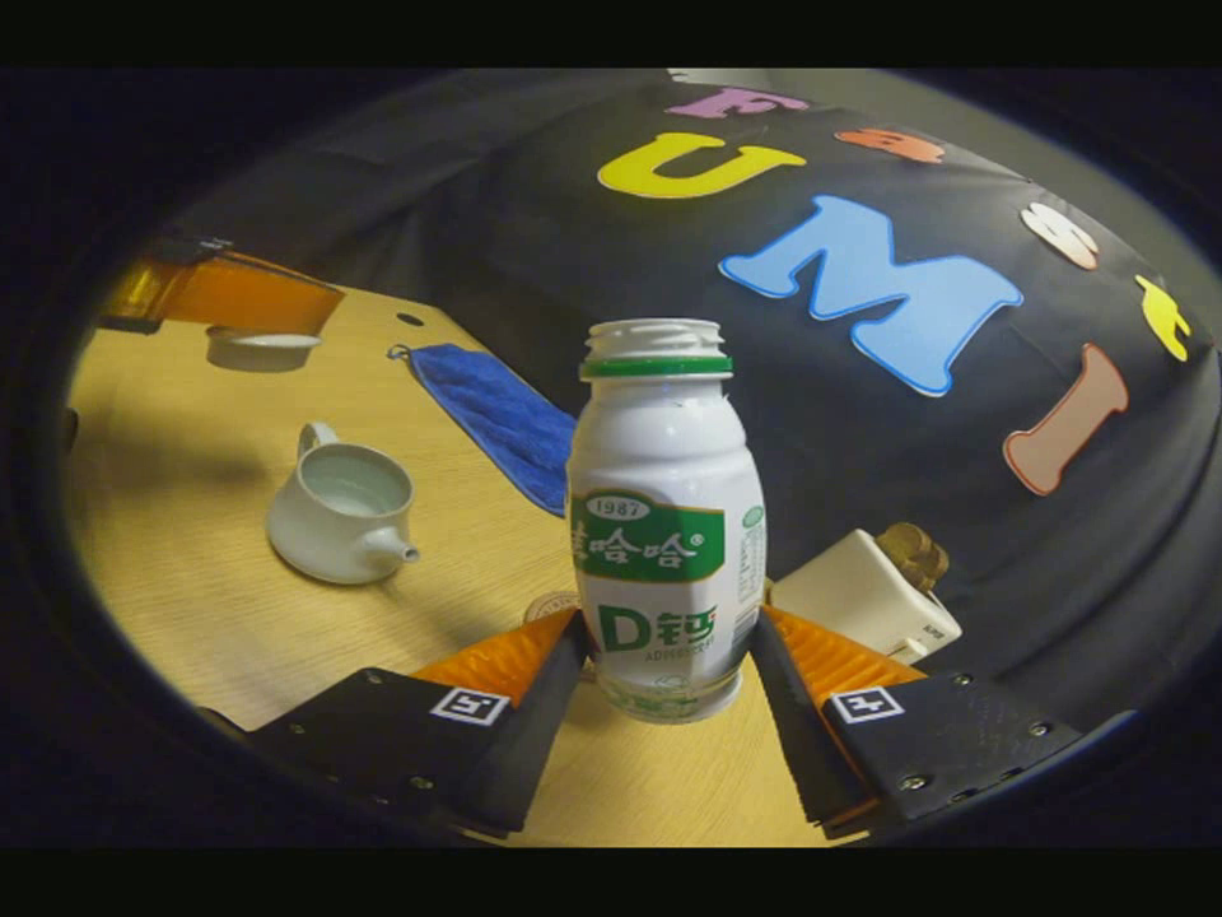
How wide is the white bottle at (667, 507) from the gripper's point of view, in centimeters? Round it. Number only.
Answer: 6
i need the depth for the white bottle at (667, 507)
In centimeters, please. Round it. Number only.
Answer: 9
